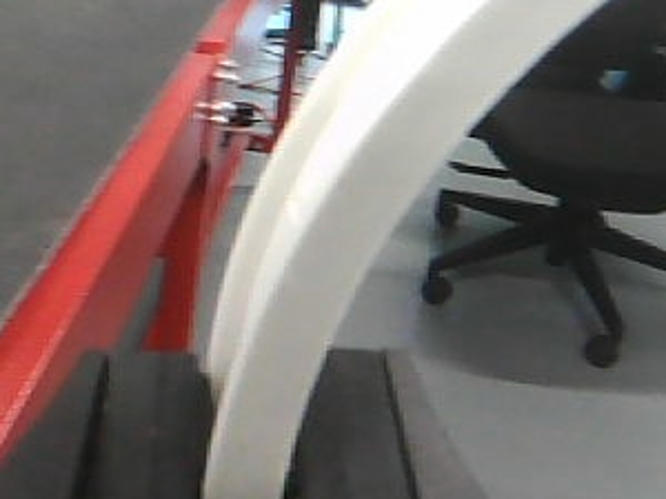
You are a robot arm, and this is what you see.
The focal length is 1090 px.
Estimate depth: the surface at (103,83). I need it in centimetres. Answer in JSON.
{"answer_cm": 101.9}

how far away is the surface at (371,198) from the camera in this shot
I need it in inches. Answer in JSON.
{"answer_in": 3.5}

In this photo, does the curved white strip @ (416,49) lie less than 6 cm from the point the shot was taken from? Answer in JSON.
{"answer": false}

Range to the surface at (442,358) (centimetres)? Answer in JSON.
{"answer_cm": 207.7}

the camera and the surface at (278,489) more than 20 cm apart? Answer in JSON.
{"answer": false}

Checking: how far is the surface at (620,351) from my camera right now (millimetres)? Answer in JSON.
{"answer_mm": 2180}

